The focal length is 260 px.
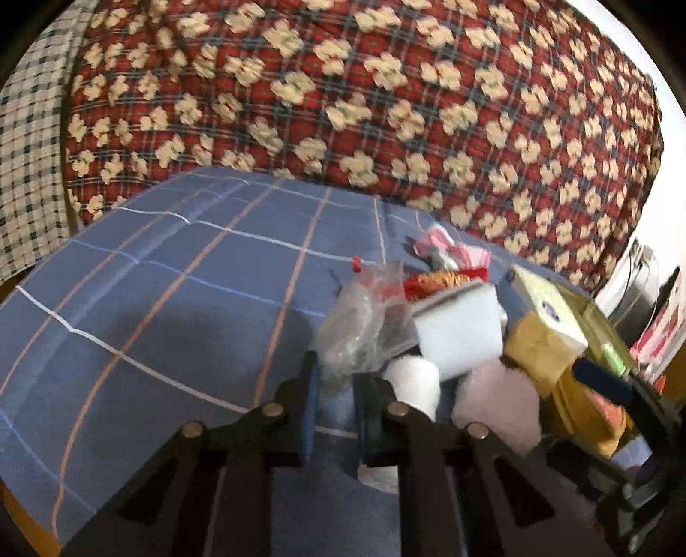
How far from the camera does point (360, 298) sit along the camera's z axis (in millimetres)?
108

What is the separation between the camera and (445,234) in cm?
30.4

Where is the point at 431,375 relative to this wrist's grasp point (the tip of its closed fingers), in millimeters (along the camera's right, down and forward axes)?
(57, 14, 13)

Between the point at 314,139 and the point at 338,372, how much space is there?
0.45m

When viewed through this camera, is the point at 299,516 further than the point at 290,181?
No

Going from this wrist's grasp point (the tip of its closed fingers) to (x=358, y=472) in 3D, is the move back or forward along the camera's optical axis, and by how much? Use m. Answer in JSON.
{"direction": "back", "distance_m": 0.027}

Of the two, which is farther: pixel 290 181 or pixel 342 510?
pixel 290 181

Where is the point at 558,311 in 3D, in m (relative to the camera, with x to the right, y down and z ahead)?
(0.246, 0.020, 0.211)

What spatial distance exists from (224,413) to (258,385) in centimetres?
2.7

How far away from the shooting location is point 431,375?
14.3 centimetres

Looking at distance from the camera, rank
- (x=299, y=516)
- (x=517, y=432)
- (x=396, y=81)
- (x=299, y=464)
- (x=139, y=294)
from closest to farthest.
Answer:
(x=299, y=464)
(x=299, y=516)
(x=517, y=432)
(x=139, y=294)
(x=396, y=81)

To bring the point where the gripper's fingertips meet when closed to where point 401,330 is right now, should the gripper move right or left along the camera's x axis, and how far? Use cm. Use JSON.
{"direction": "right", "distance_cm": 2.9}

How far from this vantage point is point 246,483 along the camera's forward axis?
0.155 ft

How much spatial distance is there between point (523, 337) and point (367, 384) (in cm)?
14.5

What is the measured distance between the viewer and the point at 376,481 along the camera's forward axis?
0.10 meters

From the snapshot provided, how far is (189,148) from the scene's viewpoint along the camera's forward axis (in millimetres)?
443

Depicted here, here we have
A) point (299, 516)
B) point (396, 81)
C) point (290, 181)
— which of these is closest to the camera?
point (299, 516)

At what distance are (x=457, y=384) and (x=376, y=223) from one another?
0.27 m

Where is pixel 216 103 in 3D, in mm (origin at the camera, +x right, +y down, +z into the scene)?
(-230, -367, 371)

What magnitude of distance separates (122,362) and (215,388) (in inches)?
2.49

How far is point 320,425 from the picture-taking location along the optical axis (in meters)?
0.13

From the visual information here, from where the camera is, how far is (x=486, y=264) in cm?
28.2

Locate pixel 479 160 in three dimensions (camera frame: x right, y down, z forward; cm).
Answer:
(28.5, -26.3, 41.4)

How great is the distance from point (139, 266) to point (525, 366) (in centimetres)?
32.0

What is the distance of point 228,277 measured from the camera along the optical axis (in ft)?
0.67

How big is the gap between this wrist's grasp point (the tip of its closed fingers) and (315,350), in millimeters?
26

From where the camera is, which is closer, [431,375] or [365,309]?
[365,309]
